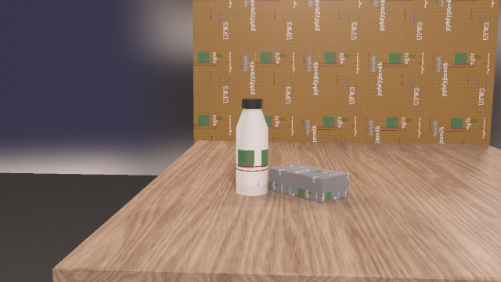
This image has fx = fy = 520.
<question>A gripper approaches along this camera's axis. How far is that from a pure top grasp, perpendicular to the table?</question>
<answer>Approximately 82 deg</answer>
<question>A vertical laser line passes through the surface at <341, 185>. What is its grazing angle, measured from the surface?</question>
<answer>Approximately 0 deg</answer>
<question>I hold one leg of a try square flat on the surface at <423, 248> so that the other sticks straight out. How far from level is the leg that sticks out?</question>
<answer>Approximately 90 deg</answer>
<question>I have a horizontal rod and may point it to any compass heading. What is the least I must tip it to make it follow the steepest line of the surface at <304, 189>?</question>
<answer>Approximately 90 deg</answer>
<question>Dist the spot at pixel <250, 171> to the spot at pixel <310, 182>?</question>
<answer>Approximately 8.6 cm</answer>
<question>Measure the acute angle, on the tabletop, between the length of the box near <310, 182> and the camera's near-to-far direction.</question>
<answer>Approximately 42 deg</answer>
